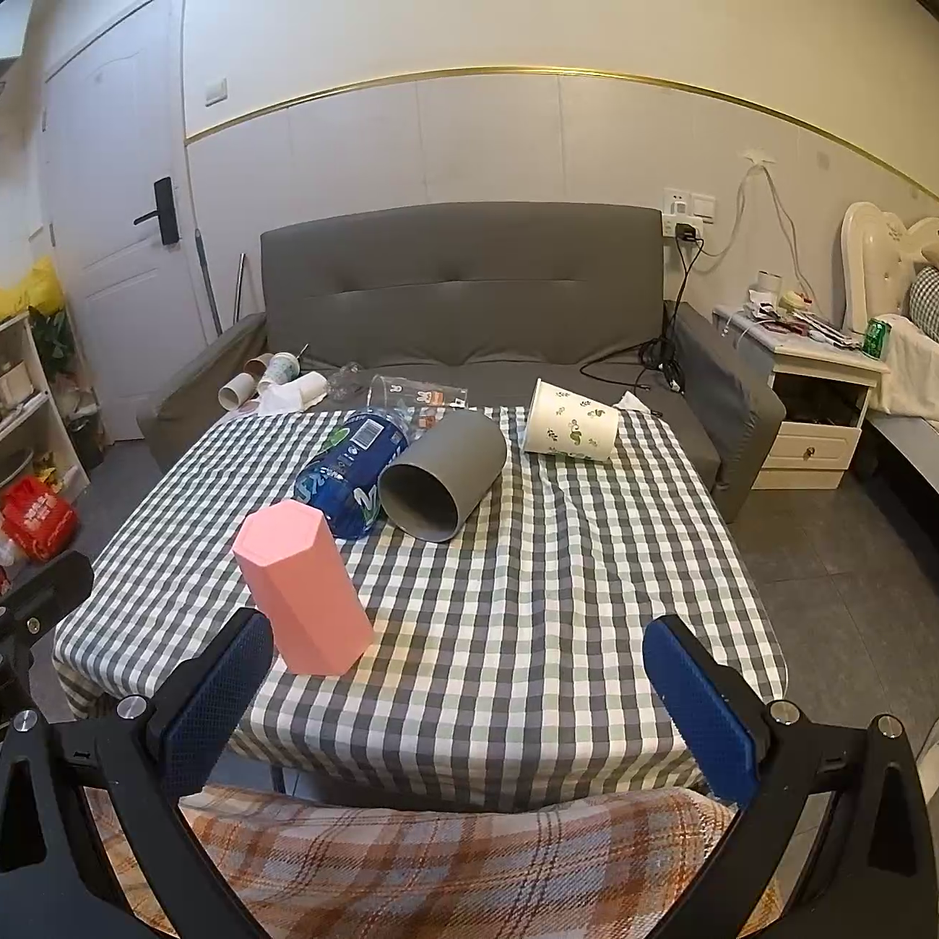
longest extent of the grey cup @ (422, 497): 11.4 cm.
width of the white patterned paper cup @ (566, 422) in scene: 5.7 cm.
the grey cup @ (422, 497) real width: 6.6 cm.
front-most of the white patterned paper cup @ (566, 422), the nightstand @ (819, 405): The white patterned paper cup.
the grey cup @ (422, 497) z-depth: 37.1 cm.
